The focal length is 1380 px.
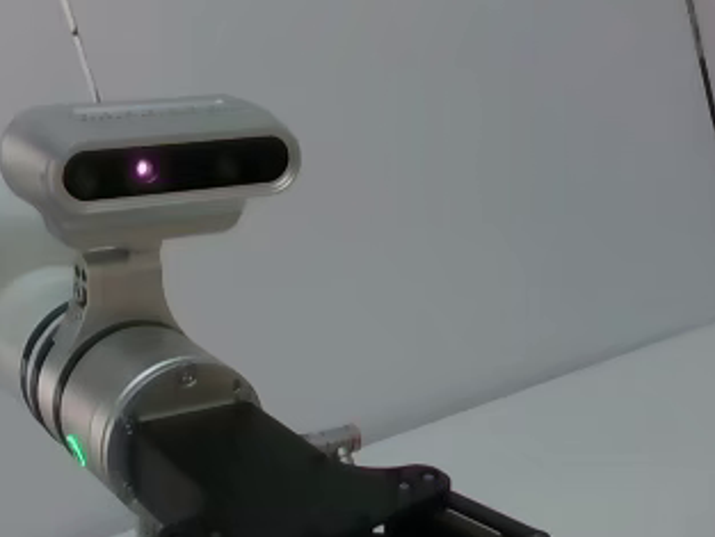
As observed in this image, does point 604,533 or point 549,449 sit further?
point 549,449

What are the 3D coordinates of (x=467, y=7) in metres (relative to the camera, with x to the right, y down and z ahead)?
(0.071, -0.168, 0.900)

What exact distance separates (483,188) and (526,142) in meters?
0.042

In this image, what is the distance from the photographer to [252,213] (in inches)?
34.78

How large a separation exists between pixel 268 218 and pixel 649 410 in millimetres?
267

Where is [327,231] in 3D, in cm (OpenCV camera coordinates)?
(-1.9, -2.4, 89.8)

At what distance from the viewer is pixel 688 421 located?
0.798 meters

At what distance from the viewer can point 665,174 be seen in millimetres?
953

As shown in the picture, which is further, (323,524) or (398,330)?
(398,330)

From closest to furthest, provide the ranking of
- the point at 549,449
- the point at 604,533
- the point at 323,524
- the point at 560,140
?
the point at 323,524
the point at 604,533
the point at 549,449
the point at 560,140

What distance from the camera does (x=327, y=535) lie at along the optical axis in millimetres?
359

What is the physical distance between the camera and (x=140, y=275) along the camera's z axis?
463 mm

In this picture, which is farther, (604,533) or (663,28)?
(663,28)

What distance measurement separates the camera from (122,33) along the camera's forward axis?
2.781 feet

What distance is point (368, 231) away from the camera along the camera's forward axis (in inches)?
35.62

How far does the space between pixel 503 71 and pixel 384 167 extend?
101 mm

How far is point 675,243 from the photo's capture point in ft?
3.158

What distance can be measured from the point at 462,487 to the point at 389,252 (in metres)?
0.190

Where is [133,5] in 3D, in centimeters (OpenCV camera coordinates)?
(-13.5, -15.9, 84.7)

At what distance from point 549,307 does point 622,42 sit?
0.601 ft

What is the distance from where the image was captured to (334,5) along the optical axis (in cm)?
87.8

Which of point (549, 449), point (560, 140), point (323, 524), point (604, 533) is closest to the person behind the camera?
point (323, 524)

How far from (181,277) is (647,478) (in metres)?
0.322
